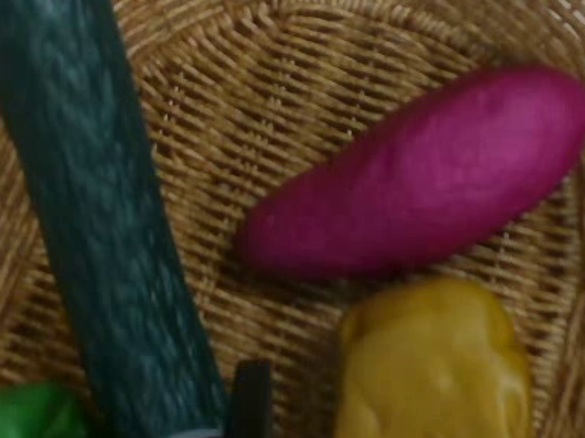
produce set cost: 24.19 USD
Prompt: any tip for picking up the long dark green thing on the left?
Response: Grip it across its narrow width near the middle so it stays balanced when lifted.

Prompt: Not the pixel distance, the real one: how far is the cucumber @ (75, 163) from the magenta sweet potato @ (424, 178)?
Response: 9.5 centimetres

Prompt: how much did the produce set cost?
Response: The produce set cost 24.19 USD.

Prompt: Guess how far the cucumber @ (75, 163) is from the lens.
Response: 23.5 centimetres

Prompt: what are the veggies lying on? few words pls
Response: a woven basket

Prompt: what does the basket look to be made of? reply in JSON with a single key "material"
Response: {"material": "wicker"}

